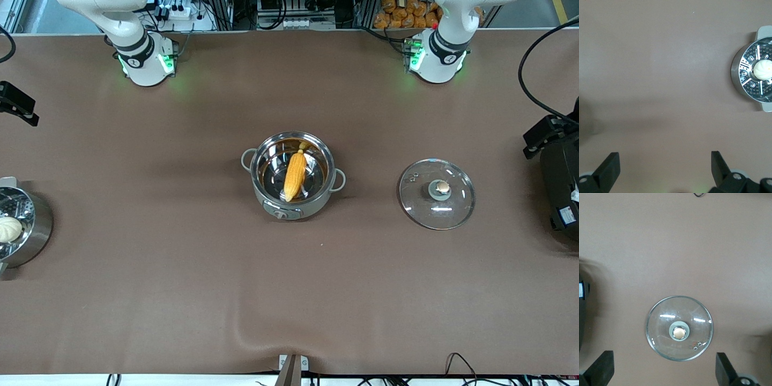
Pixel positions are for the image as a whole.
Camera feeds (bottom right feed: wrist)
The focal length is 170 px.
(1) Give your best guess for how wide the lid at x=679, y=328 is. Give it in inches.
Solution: Around 9.4 inches
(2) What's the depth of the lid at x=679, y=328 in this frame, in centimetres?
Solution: Around 57.5 centimetres
